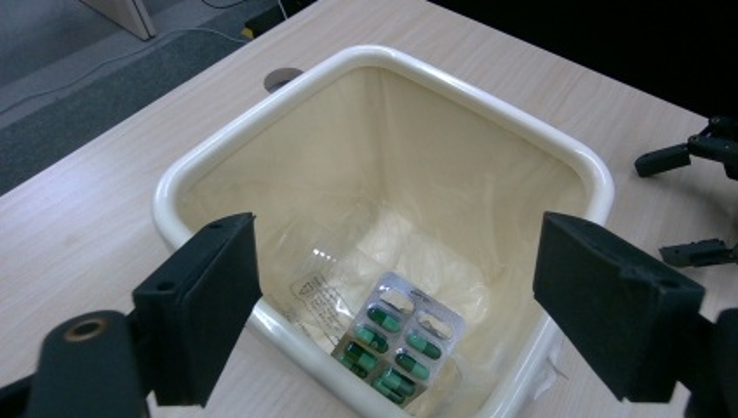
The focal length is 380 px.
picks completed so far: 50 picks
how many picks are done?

50 picks are done so far.

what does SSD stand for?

Solid-state drive

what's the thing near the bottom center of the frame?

Blister pack of green capsules

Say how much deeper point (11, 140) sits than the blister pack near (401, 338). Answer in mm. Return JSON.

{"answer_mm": 969}

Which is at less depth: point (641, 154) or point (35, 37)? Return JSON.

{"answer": "point (641, 154)"}

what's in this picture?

A cream-colored bin on a light wood desk with a partly used blister pack of green capsules and some clear plastic in it, with black gripper fingers on either side.

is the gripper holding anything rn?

No, nothing between the fingers

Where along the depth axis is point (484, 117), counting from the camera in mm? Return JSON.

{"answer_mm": 198}

